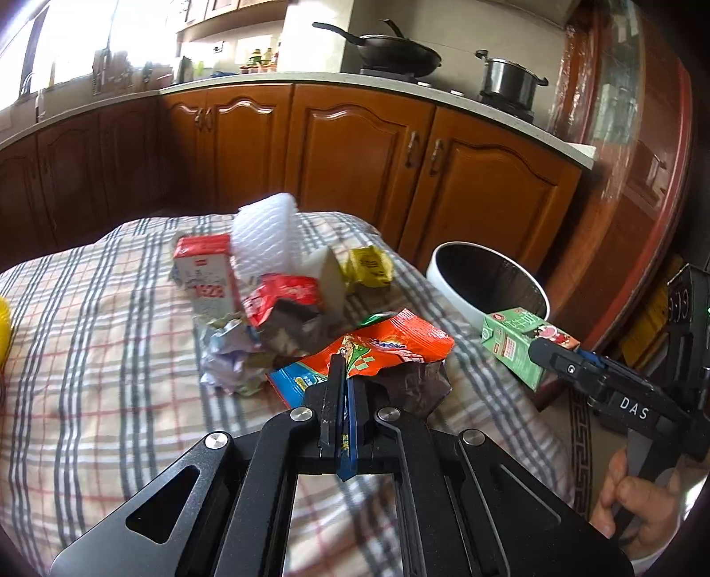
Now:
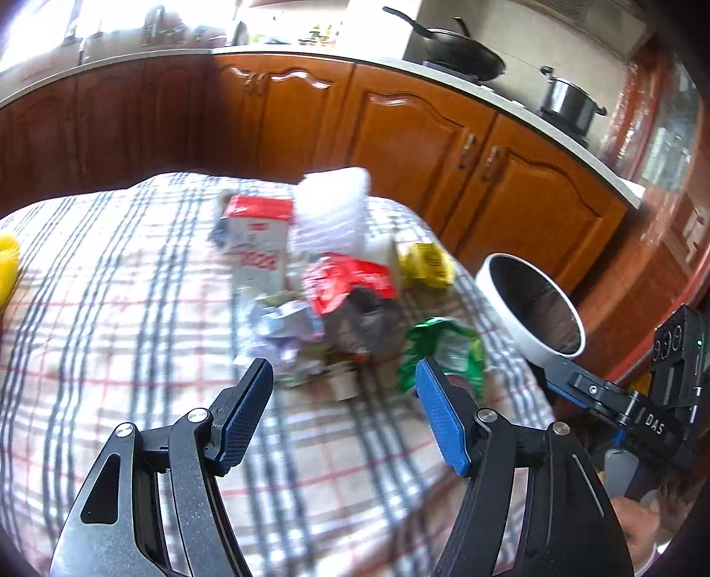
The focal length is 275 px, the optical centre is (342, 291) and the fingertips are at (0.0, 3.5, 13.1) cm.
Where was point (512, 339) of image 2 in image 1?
[466, 321]
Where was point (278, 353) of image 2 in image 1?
[232, 367]
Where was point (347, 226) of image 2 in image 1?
[276, 248]
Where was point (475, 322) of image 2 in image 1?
[424, 312]
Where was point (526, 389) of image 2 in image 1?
[484, 368]
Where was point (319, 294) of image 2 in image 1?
[255, 311]
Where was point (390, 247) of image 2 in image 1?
[325, 258]
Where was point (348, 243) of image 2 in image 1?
[280, 262]
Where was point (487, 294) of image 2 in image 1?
[436, 283]
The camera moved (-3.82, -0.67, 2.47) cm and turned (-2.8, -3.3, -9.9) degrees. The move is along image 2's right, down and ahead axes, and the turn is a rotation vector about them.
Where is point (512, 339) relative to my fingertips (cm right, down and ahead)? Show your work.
Same point in image 1: (466, 321)
Lens distortion: too large to triangulate
Estimated depth ≈ 26.4 cm
Right of the camera ≈ 19.2 cm
Down from the camera ≈ 5.4 cm
From the fingertips = (right, down, depth) − fingertips = (19.2, 5.4, 26.4) − (0.0, 3.5, 13.1) = (19.2, 1.9, 13.3) cm
If I closed now, would that point be between the fingertips? no
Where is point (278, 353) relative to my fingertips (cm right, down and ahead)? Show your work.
Same point in image 1: (232, 367)
Lens distortion: too large to triangulate
Estimated depth ≈ 15.7 cm
Right of the camera ≈ -3.8 cm
Down from the camera ≈ 3.7 cm
From the fingertips = (right, down, depth) − fingertips = (-3.8, 3.7, 15.7) − (0.0, 3.5, 13.1) = (-3.8, 0.2, 2.6) cm
If I closed now, would that point be between the fingertips? no
